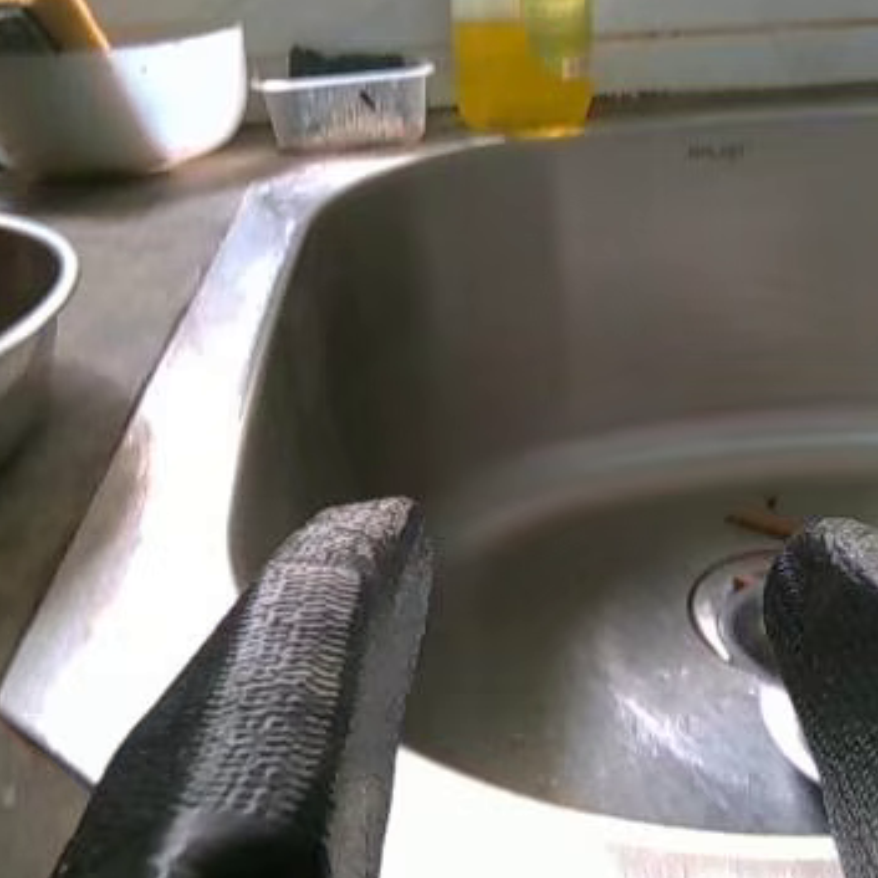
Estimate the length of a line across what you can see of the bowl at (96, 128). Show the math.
Real span ≈ 5.0 cm
Endpoints: (90, 53), (100, 171)
Span in the image = √((100 − 90)² + (171 − 53)²) = 118 px
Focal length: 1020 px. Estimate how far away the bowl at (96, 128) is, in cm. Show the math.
Distance = focal length × real span / span in the image = 1020 × 5.0 / 118 = 43.2 cm
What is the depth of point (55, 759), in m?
0.130
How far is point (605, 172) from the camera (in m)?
0.506
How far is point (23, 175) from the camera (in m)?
0.443
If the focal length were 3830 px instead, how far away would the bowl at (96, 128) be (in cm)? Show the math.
Distance = focal length × real span / span in the image = 3830 × 5.0 / 118 = 162.3 cm
